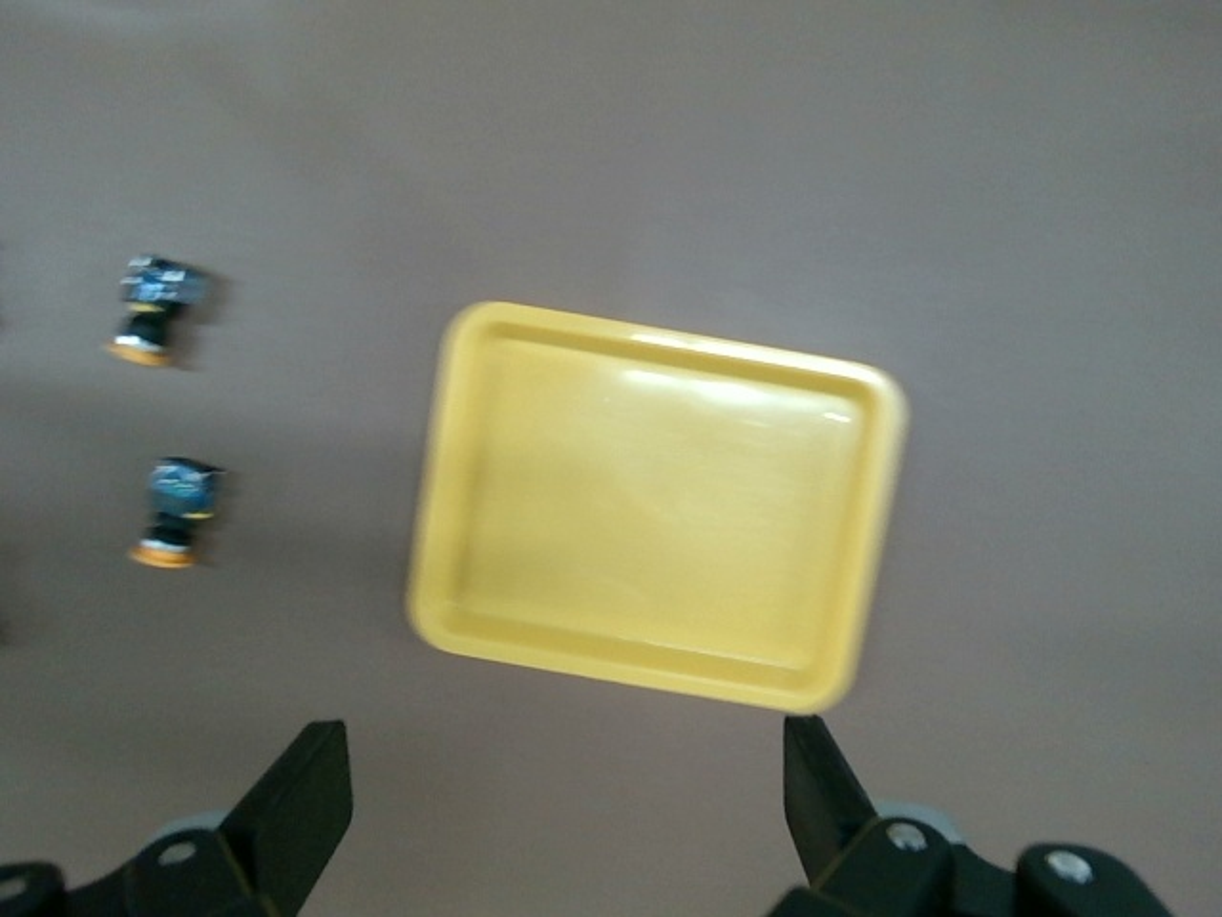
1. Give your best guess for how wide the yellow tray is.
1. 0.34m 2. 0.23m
1.
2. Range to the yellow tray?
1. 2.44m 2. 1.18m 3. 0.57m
3.
